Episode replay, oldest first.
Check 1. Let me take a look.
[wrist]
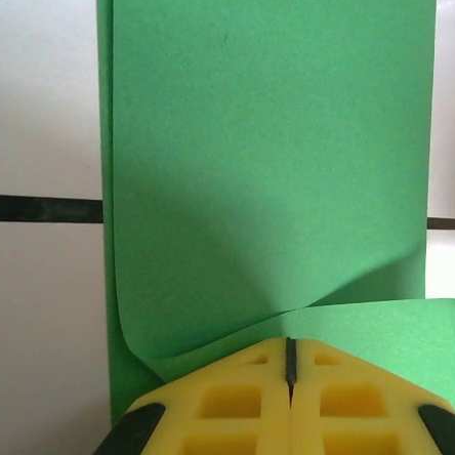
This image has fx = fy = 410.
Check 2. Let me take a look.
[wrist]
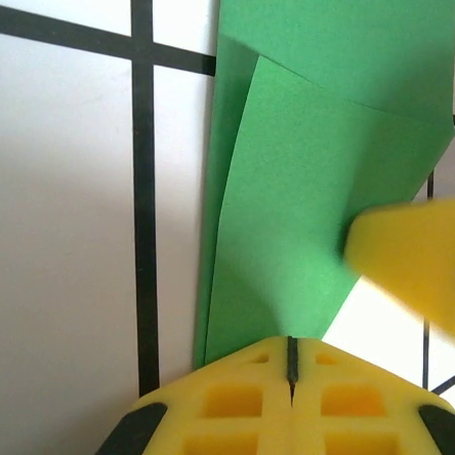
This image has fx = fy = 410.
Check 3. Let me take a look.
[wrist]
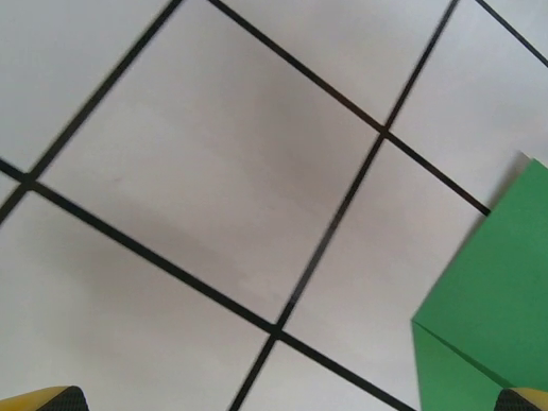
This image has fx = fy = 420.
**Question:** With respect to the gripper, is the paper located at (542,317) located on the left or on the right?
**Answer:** right

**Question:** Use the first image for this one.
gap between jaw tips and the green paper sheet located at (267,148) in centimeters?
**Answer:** 4.9 cm

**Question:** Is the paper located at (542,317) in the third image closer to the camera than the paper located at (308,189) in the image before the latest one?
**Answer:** no

